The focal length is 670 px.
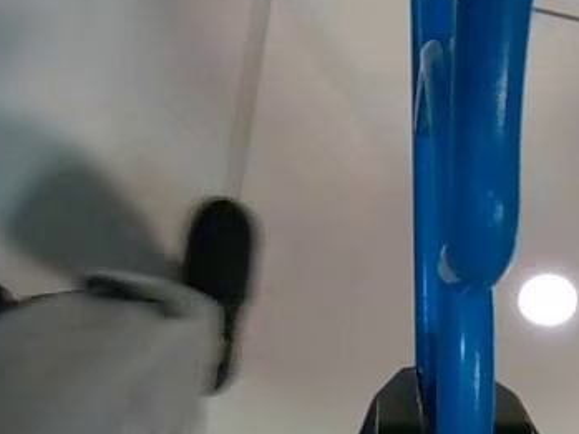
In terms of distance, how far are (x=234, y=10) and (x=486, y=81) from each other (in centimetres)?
61.2

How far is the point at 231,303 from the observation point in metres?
0.642

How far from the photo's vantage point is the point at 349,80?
2.123ft

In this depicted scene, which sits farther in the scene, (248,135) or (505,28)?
(248,135)

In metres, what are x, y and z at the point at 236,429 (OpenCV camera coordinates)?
(-0.055, 0.220, 0.694)

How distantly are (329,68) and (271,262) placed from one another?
192mm

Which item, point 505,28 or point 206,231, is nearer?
point 505,28

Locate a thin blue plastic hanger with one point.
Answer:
[457, 181]

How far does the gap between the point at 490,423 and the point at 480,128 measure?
1.20 inches

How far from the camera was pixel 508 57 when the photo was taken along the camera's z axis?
6.0 centimetres

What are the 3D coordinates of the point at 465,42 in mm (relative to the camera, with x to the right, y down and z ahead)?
(16, -16, 61)

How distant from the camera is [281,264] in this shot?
0.665 meters

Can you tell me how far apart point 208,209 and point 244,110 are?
3.97 inches

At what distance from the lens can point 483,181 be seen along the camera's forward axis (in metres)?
0.060

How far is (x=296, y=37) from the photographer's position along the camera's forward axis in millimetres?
643

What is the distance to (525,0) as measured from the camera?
0.060m

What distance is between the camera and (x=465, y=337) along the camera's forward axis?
0.064m
